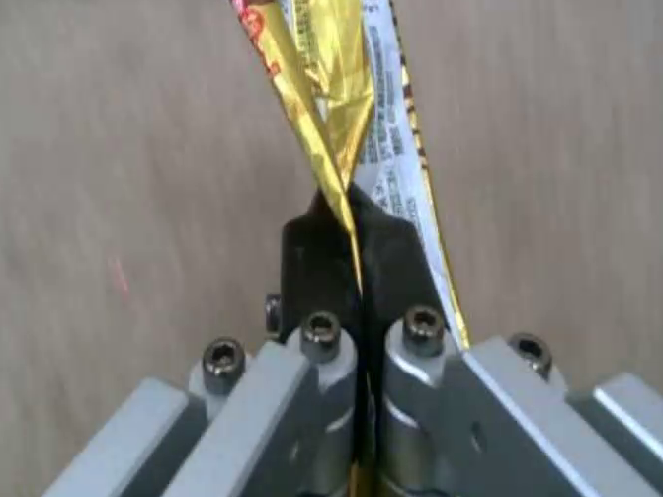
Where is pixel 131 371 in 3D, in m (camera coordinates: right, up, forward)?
(-0.085, -0.039, 0.201)

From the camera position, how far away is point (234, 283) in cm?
22.8

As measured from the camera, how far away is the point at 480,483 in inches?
3.21

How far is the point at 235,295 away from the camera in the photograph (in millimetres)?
225

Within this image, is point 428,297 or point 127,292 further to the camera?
point 127,292

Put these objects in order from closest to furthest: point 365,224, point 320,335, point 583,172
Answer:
1. point 320,335
2. point 365,224
3. point 583,172

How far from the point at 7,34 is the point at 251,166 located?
0.748 ft

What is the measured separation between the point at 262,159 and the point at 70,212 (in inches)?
4.21

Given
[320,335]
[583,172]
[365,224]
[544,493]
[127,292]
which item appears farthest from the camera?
[583,172]

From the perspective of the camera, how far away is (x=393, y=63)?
0.142 meters

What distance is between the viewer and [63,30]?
0.345m

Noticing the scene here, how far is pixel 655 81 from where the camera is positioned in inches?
13.01

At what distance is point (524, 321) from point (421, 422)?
0.491 ft

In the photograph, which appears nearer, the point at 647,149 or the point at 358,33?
the point at 358,33

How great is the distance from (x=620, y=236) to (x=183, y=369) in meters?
0.221

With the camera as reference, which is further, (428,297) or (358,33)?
(358,33)

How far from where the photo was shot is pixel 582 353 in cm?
21.8

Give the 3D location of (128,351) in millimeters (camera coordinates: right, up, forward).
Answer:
(-88, -34, 205)

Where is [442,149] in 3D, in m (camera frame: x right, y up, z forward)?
(0.065, 0.044, 0.288)

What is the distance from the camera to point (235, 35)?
13.74 inches

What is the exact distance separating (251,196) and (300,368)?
0.617ft

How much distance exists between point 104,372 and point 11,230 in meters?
0.092

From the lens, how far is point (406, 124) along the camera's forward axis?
140 mm
